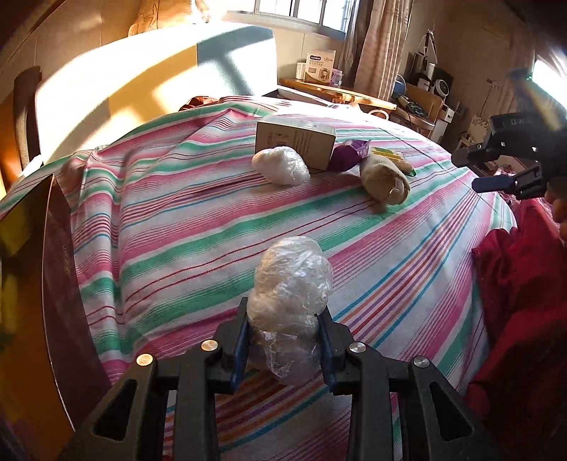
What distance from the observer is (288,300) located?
0.094 metres

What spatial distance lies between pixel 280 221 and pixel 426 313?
0.140 meters

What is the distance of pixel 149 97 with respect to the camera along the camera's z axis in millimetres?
571

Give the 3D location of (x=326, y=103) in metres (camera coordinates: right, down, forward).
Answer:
(0.168, -0.544, 0.672)

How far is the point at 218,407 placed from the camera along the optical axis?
0.083m

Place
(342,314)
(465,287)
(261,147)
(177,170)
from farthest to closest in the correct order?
1. (261,147)
2. (177,170)
3. (465,287)
4. (342,314)

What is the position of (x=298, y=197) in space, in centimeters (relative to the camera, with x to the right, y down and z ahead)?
(1.7, -5.1, 21.2)

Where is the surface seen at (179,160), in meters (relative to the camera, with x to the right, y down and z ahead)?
(-0.128, -0.111, 0.236)

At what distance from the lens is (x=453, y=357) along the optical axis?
4.13 inches

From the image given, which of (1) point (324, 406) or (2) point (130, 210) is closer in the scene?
(1) point (324, 406)

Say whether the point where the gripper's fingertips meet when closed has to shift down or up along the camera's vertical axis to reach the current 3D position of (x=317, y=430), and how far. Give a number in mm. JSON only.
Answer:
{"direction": "down", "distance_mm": 56}

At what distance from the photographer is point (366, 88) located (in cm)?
117.0

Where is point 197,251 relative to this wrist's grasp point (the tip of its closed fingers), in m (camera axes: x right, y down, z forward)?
(-0.060, -0.032, 0.018)

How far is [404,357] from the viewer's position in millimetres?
109

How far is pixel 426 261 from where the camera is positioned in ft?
0.558

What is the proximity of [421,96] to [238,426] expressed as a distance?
2422mm

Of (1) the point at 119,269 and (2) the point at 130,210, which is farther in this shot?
(2) the point at 130,210

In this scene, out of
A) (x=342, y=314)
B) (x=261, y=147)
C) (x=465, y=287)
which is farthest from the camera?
(x=261, y=147)

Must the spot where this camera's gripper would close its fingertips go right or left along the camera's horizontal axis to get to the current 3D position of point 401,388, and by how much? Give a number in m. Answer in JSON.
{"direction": "right", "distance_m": 0.045}

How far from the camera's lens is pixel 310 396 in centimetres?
9.2

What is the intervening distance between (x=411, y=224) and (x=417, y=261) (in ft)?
0.184

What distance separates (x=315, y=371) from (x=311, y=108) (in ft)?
1.992

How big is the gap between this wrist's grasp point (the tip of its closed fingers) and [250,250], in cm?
4.8

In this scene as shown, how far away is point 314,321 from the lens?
9.4cm

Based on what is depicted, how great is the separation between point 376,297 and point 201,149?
0.280 meters

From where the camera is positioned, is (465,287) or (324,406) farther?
(465,287)

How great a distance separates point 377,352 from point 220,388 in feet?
0.194
